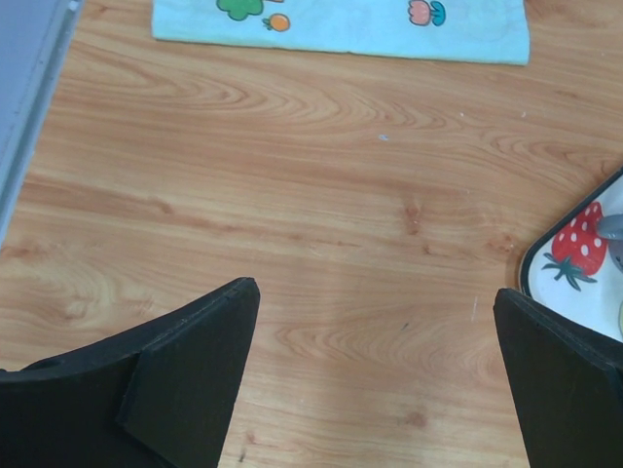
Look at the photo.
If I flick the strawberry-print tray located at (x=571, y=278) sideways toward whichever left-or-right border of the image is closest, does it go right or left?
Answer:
right
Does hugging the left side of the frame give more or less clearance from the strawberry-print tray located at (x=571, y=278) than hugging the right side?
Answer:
more
